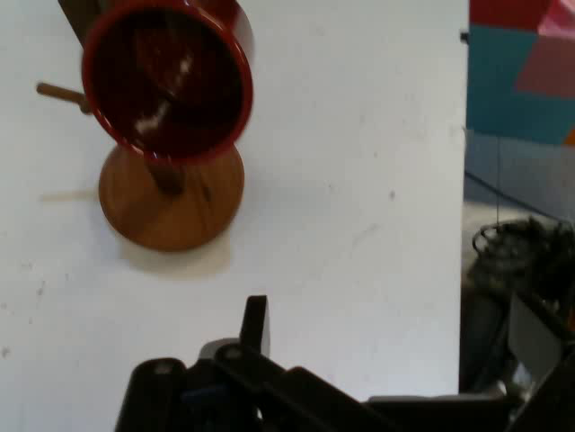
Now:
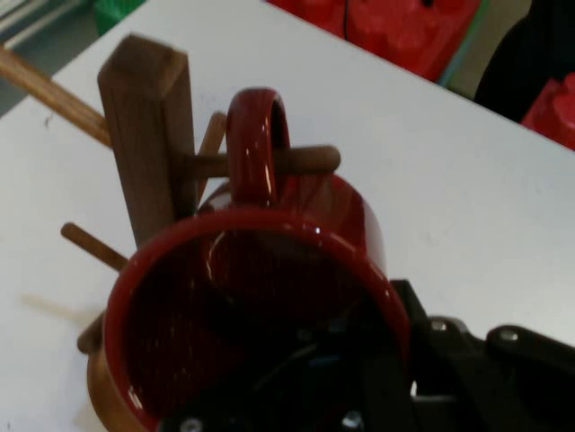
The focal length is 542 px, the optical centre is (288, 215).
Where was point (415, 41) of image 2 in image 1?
out of view
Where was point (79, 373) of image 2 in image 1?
[100, 220]
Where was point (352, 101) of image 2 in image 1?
out of view
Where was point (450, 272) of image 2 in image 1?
[343, 48]
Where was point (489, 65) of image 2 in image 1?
out of view
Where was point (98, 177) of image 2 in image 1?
hidden
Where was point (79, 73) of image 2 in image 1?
out of view
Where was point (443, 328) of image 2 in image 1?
on the gripper
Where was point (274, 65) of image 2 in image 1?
out of view
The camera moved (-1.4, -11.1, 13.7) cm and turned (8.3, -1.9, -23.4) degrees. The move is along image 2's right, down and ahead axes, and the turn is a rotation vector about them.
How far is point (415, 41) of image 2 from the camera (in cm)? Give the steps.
Match in image 1: out of view, so can't triangulate
Estimated depth ≈ 75.9 cm
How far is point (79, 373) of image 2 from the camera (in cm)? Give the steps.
Match in image 1: (100, 220)
Lens distortion: small
With the camera's turn undone = (100, 220) rotated by (-8.3, 1.9, 23.4) degrees = (117, 225)
Parallax in y = 225 − 373 = -148 px
Pixels from centre = 225 − 215 = 10 px
Depth = (focal length × move down − pixels from centre × move ahead) ÷ parallax = (542 × (-11.1) − 10 × 13.7) ÷ (-148) = (-6016.2 − 137) ÷ (-148) = -6153.2 ÷ (-148) = 41.6 cm
